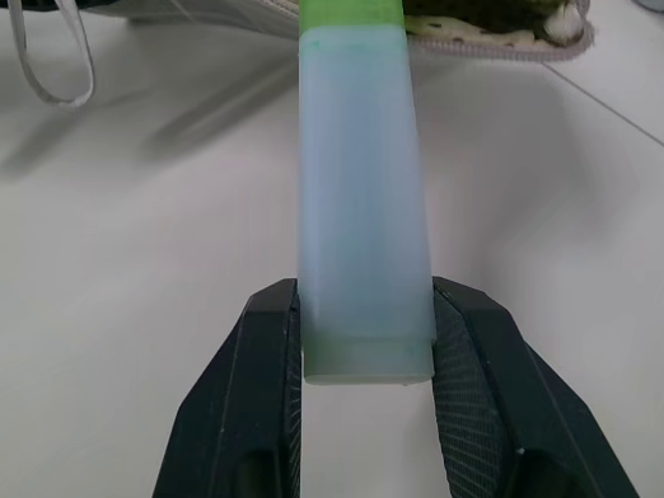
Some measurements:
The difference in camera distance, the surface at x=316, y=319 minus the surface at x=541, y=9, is -2.5 in.
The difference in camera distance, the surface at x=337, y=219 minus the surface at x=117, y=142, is -5.3 in.
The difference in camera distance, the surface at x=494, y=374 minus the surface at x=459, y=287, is -0.9 in.
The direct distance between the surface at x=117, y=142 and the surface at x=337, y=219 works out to 6.8 in.
